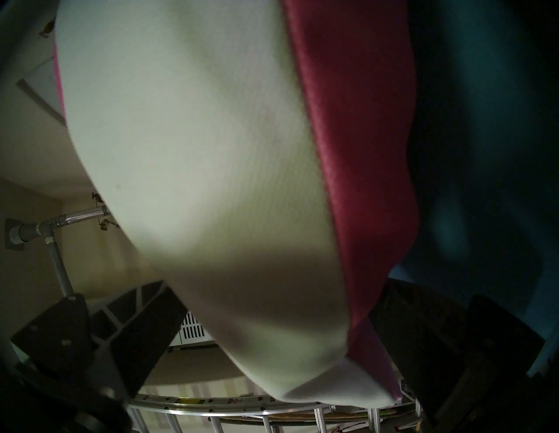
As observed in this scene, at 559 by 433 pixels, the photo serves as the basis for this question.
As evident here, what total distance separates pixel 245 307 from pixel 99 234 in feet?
9.20

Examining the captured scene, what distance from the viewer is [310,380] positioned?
0.253 ft

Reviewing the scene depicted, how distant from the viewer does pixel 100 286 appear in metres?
2.00

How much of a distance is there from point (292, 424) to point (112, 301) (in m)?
1.76

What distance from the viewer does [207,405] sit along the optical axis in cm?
107.0

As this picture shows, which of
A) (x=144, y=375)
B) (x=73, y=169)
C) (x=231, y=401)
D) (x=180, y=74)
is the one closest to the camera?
(x=180, y=74)

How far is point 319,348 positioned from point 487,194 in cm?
7.9

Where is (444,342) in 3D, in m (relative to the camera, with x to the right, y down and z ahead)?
(0.046, 0.035, 0.049)

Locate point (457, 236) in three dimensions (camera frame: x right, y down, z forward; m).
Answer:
(0.072, 0.009, 0.076)

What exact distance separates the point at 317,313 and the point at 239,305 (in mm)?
24

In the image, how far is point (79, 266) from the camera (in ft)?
6.53

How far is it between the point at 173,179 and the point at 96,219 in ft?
9.33

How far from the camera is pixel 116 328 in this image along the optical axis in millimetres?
55

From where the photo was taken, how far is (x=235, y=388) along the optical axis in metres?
1.30

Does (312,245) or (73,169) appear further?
(73,169)

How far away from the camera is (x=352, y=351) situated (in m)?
0.07

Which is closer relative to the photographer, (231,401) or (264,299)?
(264,299)

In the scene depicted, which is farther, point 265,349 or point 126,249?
point 126,249

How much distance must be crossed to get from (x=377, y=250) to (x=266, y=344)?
4.9cm

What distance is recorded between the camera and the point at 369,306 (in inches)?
2.71

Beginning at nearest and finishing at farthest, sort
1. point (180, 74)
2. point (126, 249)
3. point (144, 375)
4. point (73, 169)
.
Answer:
point (180, 74) < point (144, 375) < point (73, 169) < point (126, 249)

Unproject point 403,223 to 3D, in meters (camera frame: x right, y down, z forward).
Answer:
(0.040, 0.003, 0.065)

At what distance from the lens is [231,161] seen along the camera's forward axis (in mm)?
48
